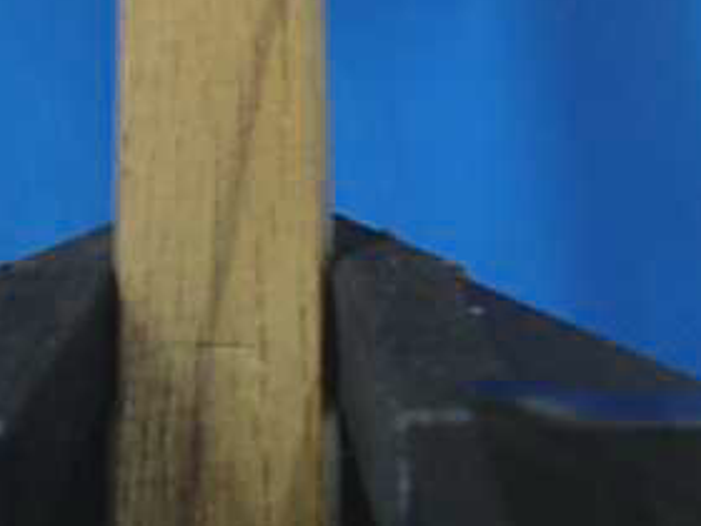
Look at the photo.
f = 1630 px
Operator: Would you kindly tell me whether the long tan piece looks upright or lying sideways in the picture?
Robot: Upright in the picture
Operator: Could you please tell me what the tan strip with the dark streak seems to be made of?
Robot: It seems to be made of wood, as a grain pattern is visible.
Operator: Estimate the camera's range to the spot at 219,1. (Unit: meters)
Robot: Close to 0.123 metres.
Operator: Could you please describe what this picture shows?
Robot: A blurry close-up shows a light brown, straight-sided piece running up the picture between two dark, sloping shapes, with a bright blue background behind them.
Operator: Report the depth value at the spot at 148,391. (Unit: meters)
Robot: About 0.120 metres from the camera.
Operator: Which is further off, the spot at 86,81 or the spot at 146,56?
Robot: My answer is the spot at 86,81.
